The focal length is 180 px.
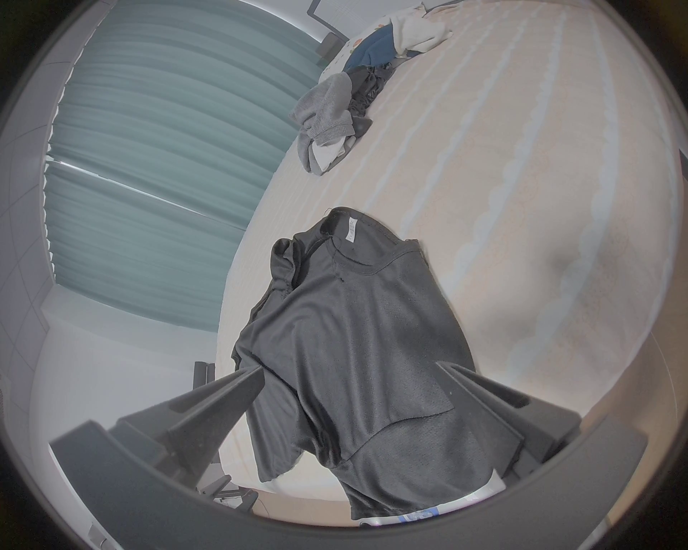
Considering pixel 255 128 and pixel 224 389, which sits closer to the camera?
pixel 224 389

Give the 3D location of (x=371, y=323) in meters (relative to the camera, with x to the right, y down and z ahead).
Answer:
(0.028, 0.047, 0.178)

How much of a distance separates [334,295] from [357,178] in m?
0.189

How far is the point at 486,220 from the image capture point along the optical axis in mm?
121

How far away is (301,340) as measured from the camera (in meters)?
0.264

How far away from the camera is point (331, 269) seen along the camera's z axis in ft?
0.833

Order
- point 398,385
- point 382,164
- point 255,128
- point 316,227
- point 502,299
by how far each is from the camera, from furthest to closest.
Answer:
point 255,128 > point 316,227 > point 382,164 > point 398,385 > point 502,299

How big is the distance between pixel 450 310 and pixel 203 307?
254.6cm

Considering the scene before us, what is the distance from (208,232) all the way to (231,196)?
40.8cm

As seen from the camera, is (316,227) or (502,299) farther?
(316,227)

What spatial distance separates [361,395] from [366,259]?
0.470 ft

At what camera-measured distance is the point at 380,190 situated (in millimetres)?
228

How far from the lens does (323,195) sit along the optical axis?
1.163 feet

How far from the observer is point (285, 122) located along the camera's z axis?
1142 millimetres

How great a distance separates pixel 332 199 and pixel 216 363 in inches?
42.08

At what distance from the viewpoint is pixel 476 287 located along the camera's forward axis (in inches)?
4.62

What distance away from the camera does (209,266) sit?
1650mm

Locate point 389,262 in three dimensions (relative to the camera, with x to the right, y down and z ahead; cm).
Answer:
(4.5, -1.3, 18.1)

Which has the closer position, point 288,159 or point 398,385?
point 398,385

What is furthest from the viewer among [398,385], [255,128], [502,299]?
[255,128]

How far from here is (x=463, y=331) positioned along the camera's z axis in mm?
116

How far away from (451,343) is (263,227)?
0.787m

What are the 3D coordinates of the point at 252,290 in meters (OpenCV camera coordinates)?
(-0.302, 0.050, 0.574)
